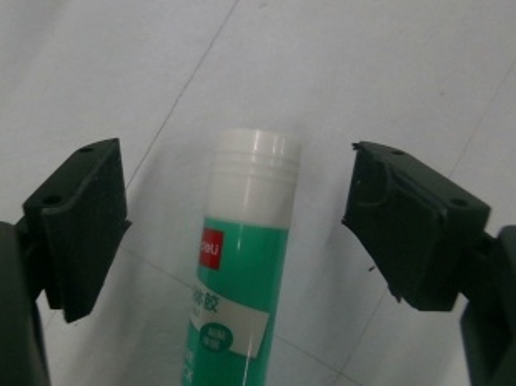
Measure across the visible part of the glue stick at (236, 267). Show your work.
True size ≈ 2.3 cm
Endpoints: (198, 261), (282, 274)
Size in the image = √((282 - 198)² + (274 - 261)²) = 85 px
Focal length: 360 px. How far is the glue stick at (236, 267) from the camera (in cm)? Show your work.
Distance from the camera = focal length × true size / size in the image = 360 × 2.3 / 85 = 9.7 cm
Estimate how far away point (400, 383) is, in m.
0.12
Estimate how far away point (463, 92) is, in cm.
12.1
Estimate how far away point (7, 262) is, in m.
0.07
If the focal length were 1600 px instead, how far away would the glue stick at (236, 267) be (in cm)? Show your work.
Distance from the camera = focal length × true size / size in the image = 1600 × 2.3 / 85 = 43.3 cm
